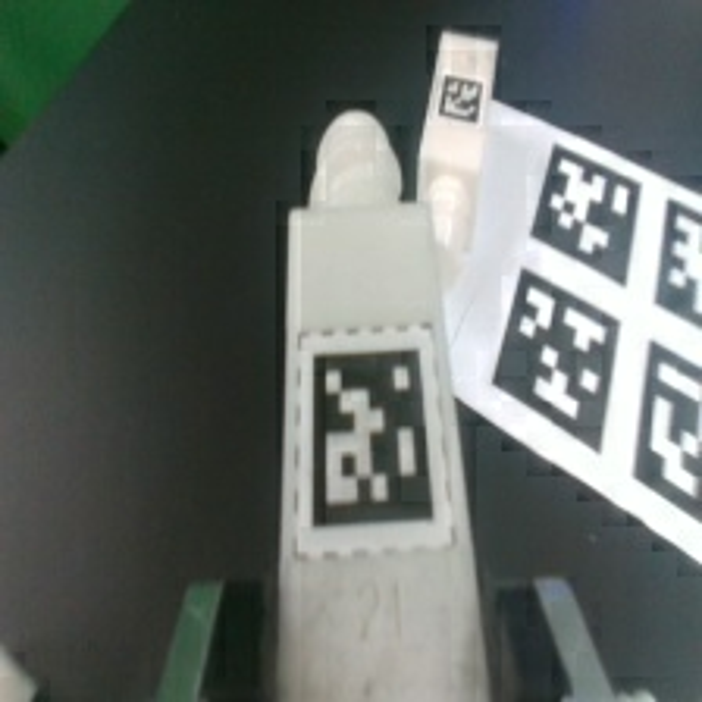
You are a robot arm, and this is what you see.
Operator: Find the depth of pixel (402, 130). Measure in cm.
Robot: The camera is 29.3 cm from pixel (402, 130).
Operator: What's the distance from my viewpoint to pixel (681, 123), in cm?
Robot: About 28.3 cm from the camera.
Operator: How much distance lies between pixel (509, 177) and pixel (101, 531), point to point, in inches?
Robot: approx 8.7 in
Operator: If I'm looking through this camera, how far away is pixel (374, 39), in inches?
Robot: Roughly 13.0 in.
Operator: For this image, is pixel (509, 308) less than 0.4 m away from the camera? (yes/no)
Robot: Yes
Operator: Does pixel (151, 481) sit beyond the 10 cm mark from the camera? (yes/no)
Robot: Yes
